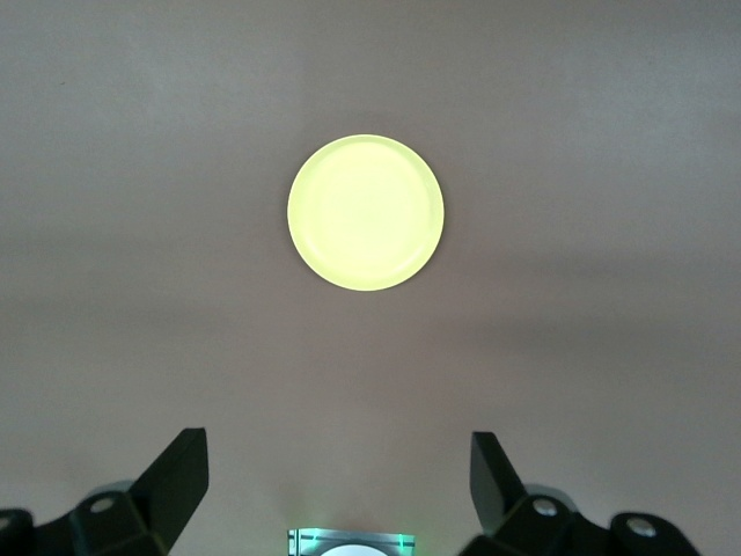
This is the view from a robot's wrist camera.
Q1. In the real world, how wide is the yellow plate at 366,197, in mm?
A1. around 182 millimetres

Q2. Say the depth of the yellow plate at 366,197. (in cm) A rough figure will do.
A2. around 53 centimetres

